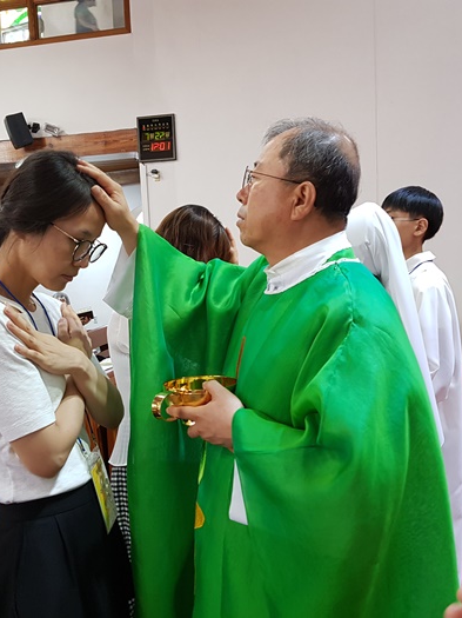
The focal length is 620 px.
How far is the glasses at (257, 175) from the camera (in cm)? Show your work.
Edges: (241, 185), (304, 182)
Real size ≈ 11.9 cm
Size in the image = √((304 - 241)² + (185 - 182)²) = 63 px
Distance = focal length × real size / size in the image = 620 × 11.9 / 63 = 117.1 cm
